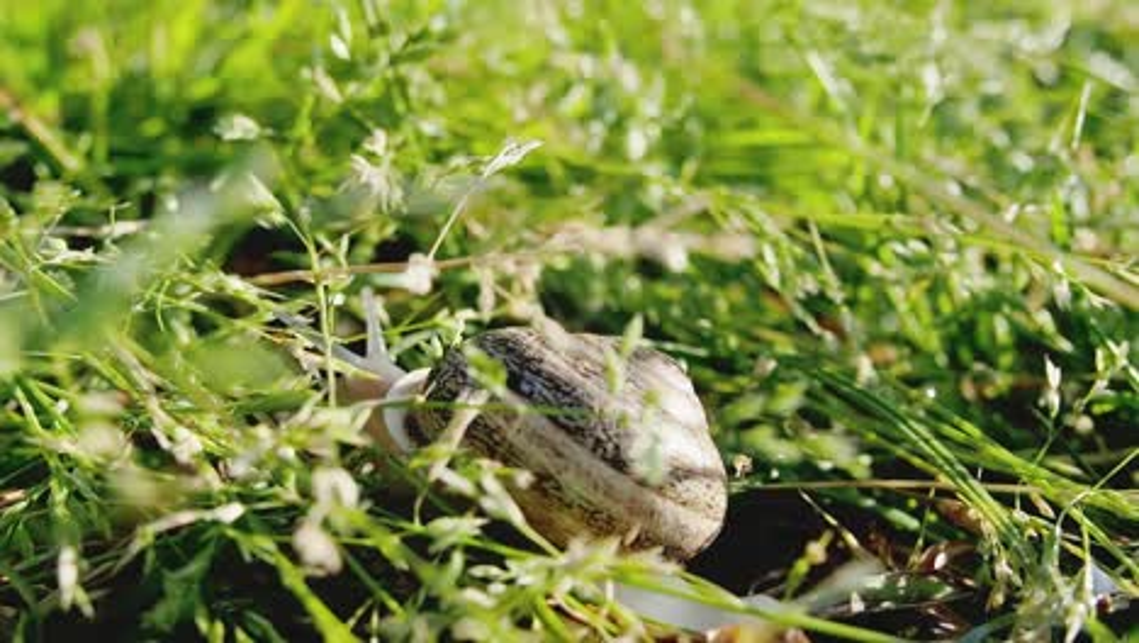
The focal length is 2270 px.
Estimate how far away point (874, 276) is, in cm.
27.3
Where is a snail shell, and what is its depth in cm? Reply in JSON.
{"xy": [590, 439], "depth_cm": 21.2}
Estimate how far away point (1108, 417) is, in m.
0.26
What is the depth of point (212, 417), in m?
0.21
